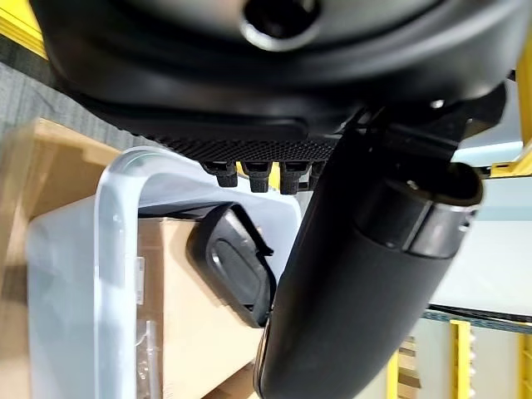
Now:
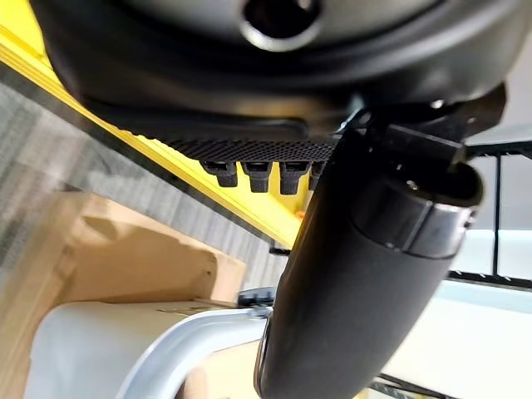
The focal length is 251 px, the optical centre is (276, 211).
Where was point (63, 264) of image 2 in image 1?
[31, 183]
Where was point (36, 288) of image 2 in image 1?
[14, 201]
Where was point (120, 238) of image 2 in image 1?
[80, 159]
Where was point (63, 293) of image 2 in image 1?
[39, 204]
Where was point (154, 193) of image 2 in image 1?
[103, 132]
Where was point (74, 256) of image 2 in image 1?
[41, 173]
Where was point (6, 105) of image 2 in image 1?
out of view
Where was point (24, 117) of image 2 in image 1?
out of view
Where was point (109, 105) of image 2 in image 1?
on the gripper
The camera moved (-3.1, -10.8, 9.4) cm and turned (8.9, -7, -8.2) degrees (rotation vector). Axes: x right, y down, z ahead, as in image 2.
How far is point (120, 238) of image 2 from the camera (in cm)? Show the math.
In image 1: (80, 159)
Lens distortion: small
Corrected for the turn = (80, 159) rotated by (-8.9, 7, 8.2) degrees = (135, 179)
Shift in y = 179 − 238 = -59 px
Pixels from centre = 179 − 211 = -32 px
Depth = (focal length × move down − pixels from centre × move ahead) ÷ shift = (251 × (-10.8) − (-32) × 9.4) ÷ (-59) = (-2710.8 − (-300.8)) ÷ (-59) = -2410 ÷ (-59) = 40.8 cm
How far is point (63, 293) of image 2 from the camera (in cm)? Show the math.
In image 1: (39, 204)
Lens distortion: small
Corrected for the turn = (39, 204) rotated by (-8.9, 7, 8.2) degrees = (92, 213)
Shift in y = 213 − 293 = -80 px
Pixels from centre = 213 − 211 = 2 px
Depth = (focal length × move down − pixels from centre × move ahead) ÷ shift = (251 × (-10.8) − 2 × 9.4) ÷ (-80) = (-2710.8 − 18.8) ÷ (-80) = -2729.6 ÷ (-80) = 34.1 cm
